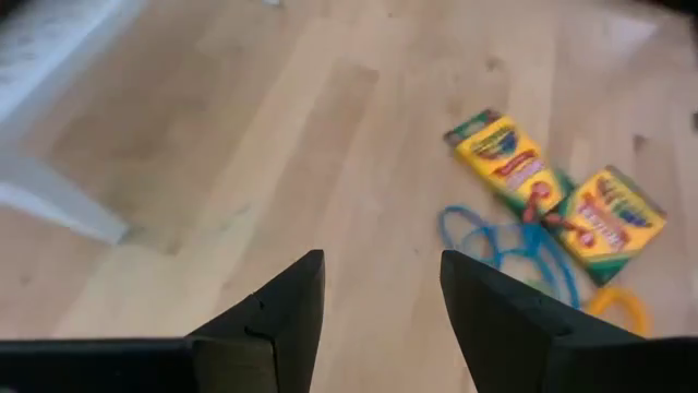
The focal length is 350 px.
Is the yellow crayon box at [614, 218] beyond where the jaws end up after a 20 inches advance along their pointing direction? no
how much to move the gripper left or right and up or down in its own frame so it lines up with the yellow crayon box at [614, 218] right: 22.6 centimetres / down: 6.8 centimetres
